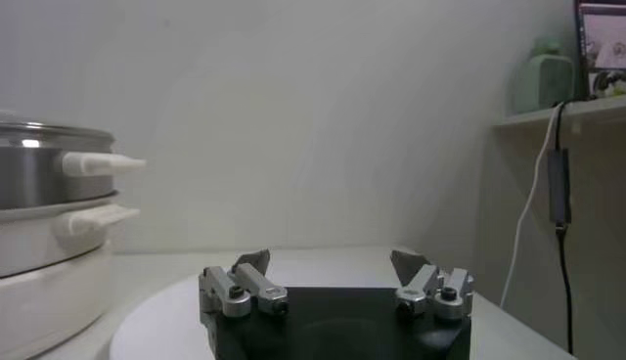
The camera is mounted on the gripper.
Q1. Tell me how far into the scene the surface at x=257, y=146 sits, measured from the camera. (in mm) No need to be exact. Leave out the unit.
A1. 669

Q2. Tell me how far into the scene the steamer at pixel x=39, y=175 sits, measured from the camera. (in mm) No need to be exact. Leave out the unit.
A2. 292

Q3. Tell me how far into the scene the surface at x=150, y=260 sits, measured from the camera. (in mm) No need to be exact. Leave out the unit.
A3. 614

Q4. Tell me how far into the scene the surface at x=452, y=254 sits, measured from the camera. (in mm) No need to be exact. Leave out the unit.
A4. 732

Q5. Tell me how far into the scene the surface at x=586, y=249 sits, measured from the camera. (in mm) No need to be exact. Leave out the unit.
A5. 722

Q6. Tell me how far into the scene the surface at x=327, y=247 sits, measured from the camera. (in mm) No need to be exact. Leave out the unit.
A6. 697

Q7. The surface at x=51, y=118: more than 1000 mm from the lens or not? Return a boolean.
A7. false

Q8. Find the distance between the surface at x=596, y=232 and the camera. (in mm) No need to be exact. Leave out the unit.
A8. 720

